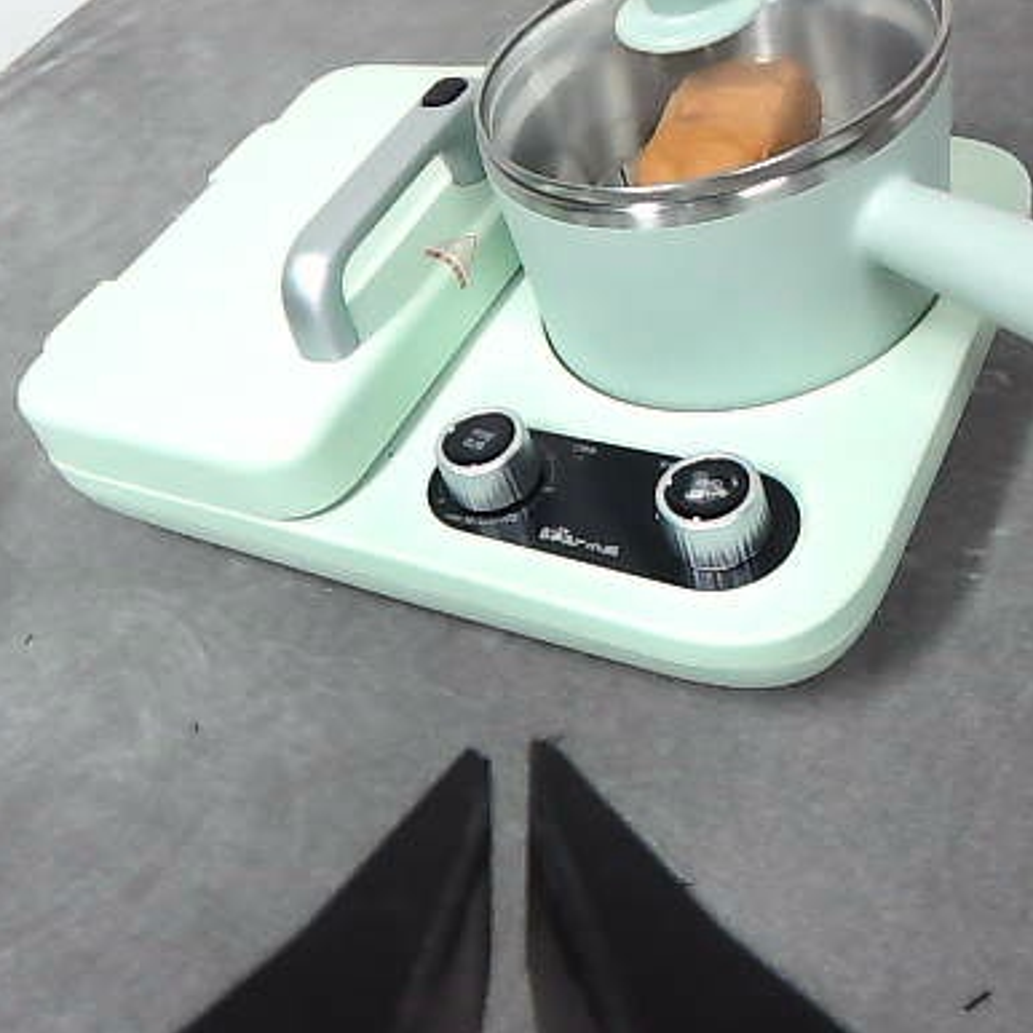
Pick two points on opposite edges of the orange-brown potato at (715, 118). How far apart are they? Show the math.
Physical size ≈ 6.0 cm
Edge pixels: (651, 137), (818, 89)
Apparent size = sqrt((818 - 651)^2 + (137 - 89)^2) = 174 px
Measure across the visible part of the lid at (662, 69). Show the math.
Physical size ≈ 15.5 cm
Edge pixels: (488, 69), (940, 69)
Apparent size = 940 - 488 = 452 px
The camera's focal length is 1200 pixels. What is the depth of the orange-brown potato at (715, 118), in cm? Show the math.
Depth = focal length * physical size / apparent size = 1200 * 6.0 / 174 = 41.4 cm
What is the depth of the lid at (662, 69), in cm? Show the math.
Depth = focal length * physical size / apparent size = 1200 * 15.5 / 452 = 41.2 cm
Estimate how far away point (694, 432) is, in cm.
41.3
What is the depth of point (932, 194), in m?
0.360
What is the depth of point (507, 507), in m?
0.413
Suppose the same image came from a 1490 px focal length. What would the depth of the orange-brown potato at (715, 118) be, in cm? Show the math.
Depth = focal length * physical size / apparent size = 1490 * 6.0 / 174 = 51.4 cm
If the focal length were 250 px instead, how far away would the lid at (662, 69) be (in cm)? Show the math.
Depth = focal length * physical size / apparent size = 250 * 15.5 / 452 = 8.6 cm
